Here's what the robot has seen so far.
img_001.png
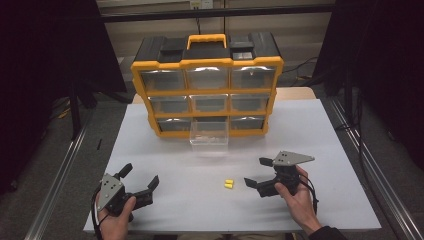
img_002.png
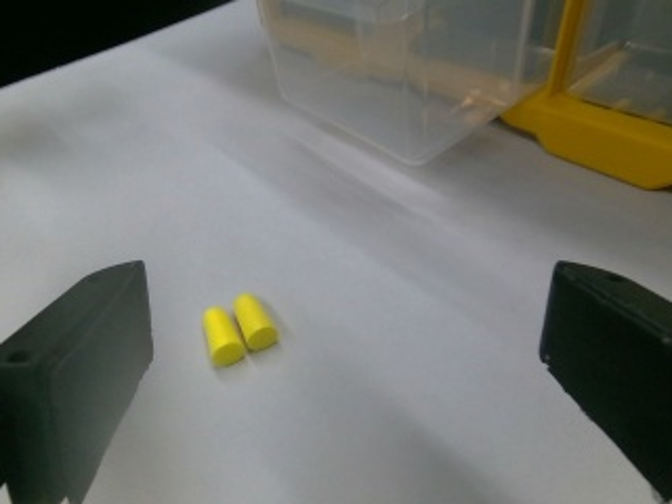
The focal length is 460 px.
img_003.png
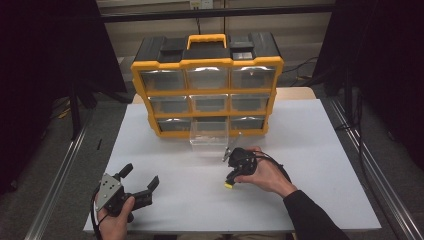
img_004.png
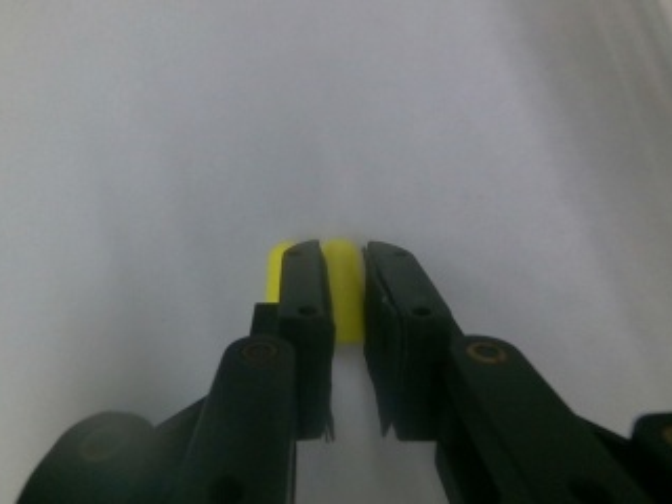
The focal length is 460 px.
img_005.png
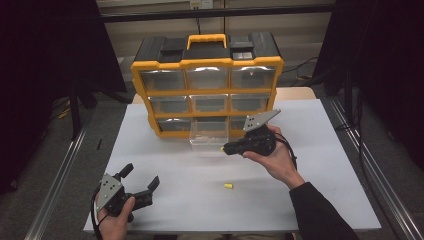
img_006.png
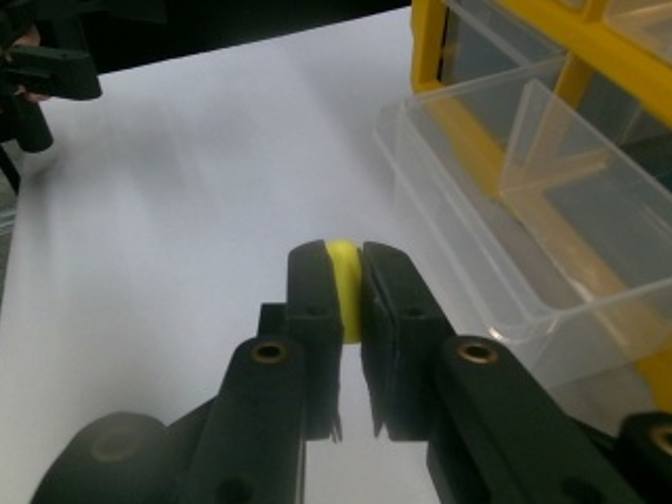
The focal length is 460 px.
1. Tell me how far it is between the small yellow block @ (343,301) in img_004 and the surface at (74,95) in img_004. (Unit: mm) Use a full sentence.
The straight-line distance between the small yellow block @ (343,301) in img_004 and the surface at (74,95) in img_004 is 105mm.
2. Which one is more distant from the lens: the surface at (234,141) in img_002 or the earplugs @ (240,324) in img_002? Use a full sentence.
For the surface at (234,141) in img_002 versus the earplugs @ (240,324) in img_002, the deeper object is the surface at (234,141) in img_002.
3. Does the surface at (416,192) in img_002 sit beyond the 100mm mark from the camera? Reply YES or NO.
YES
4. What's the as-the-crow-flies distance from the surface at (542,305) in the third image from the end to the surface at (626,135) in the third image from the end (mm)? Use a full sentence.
A string stretched from the surface at (542,305) in the third image from the end to the surface at (626,135) in the third image from the end would measure 46mm.
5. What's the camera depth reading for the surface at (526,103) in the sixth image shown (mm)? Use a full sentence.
The distance between the lens and the surface at (526,103) in the sixth image shown is 224mm.
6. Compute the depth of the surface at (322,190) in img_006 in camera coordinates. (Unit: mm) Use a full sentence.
The camera sees the surface at (322,190) in img_006 at a depth of 316mm.
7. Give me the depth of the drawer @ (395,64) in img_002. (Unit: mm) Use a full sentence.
Measured from the camera, the drawer @ (395,64) in img_002 is 177mm away.
